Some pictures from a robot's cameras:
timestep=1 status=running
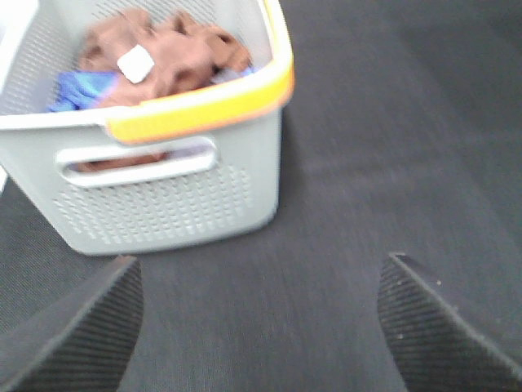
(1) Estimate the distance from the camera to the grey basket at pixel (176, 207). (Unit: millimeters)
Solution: 376 mm.
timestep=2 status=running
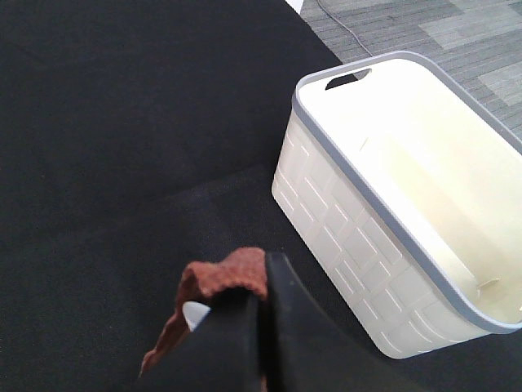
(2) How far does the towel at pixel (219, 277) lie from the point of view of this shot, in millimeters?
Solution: 95 mm.
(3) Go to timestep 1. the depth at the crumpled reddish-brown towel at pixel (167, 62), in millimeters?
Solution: 495 mm.
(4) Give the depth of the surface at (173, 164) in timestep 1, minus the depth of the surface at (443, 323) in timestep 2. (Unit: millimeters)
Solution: -85 mm.
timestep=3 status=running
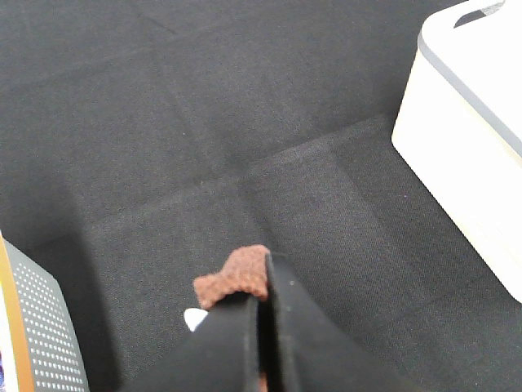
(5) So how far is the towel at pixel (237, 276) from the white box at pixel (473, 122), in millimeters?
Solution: 454 mm.
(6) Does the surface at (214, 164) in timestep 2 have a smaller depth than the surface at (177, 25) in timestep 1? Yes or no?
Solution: No.
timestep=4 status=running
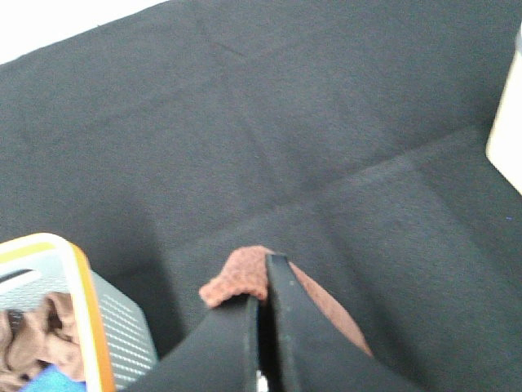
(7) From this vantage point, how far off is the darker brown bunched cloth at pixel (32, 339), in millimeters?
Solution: 495 mm.
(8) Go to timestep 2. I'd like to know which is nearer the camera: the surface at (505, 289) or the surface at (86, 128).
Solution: The surface at (505, 289).
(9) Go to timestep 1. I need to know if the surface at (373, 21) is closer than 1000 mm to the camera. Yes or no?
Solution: Yes.
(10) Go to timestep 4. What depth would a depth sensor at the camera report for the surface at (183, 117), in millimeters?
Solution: 750 mm.
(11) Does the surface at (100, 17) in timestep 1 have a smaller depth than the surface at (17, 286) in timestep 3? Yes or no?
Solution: No.
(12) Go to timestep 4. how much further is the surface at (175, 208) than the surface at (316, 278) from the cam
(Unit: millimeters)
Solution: 105 mm.
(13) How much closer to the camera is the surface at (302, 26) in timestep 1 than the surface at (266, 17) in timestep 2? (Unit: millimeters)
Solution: 239 mm.
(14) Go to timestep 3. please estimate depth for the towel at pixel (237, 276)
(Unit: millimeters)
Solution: 98 mm.
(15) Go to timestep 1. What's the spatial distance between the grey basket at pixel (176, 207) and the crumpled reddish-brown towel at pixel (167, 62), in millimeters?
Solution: 210 mm.
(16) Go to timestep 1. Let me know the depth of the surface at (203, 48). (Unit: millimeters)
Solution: 505 mm.
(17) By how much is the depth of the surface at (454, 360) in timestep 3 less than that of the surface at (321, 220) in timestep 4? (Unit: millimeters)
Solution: 92 mm.
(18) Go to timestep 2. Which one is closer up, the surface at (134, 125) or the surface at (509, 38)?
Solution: The surface at (134, 125).
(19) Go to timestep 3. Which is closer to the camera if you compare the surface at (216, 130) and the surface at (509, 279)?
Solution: The surface at (509, 279).
